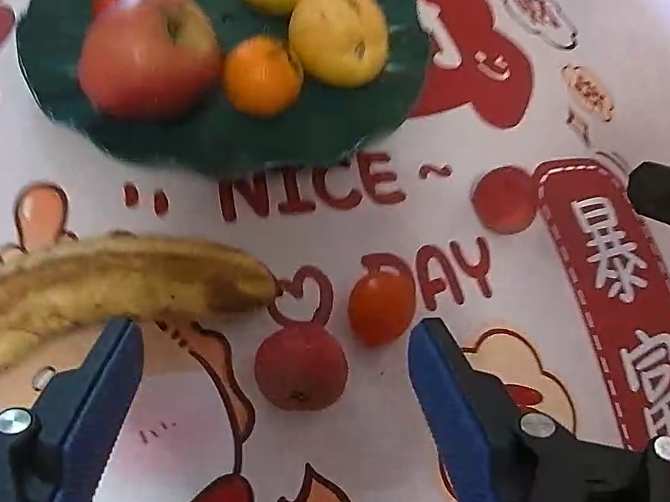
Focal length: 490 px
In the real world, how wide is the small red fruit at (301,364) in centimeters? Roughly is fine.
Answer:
Approx. 3 centimetres
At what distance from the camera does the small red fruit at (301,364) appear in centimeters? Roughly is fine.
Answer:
Approx. 16 centimetres
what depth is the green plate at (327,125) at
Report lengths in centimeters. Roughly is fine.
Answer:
Approx. 24 centimetres
